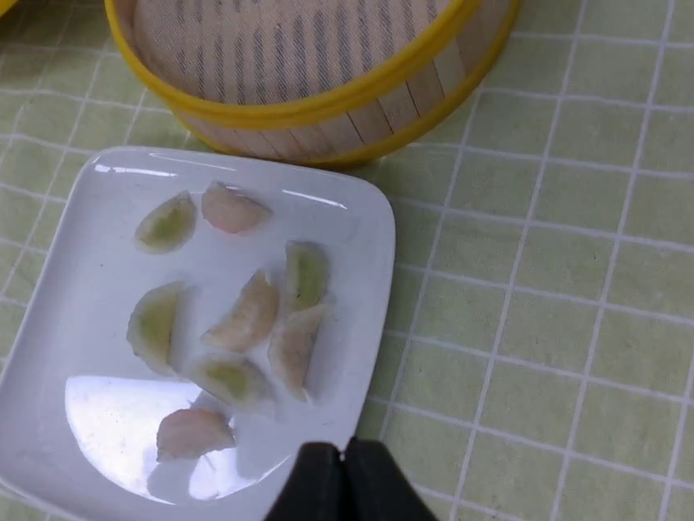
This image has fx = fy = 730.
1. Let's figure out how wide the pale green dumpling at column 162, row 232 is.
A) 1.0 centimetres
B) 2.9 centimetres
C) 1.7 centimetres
B
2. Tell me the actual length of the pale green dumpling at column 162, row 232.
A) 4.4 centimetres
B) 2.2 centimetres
A
